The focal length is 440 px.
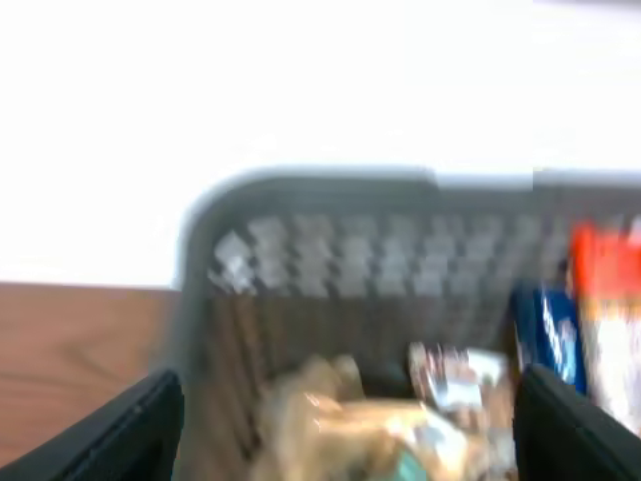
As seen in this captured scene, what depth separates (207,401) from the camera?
24.9cm

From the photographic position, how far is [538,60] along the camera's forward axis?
1.229ft

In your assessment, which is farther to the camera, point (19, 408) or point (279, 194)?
point (19, 408)

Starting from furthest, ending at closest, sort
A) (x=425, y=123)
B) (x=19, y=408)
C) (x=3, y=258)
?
1. (x=3, y=258)
2. (x=19, y=408)
3. (x=425, y=123)

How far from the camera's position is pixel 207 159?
435mm

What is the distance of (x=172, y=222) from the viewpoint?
496 millimetres

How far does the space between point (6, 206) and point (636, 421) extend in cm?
62.4

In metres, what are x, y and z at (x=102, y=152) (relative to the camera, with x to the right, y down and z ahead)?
(-0.216, -0.086, 0.427)

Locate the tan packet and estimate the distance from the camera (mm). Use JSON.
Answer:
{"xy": [359, 426], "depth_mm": 344}

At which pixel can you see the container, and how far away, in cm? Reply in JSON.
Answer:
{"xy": [333, 255], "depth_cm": 35.7}

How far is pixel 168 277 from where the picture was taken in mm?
563

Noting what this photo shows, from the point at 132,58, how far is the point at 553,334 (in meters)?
0.424

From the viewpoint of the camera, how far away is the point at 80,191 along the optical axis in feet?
1.516

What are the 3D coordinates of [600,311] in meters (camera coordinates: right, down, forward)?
(0.224, 0.057, 0.343)

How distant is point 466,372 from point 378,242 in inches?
7.89

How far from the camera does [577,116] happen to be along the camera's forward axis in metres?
0.411

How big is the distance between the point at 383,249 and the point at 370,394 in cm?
19.3

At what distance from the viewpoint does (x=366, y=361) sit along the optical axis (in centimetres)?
46.3

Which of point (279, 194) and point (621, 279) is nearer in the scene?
point (279, 194)
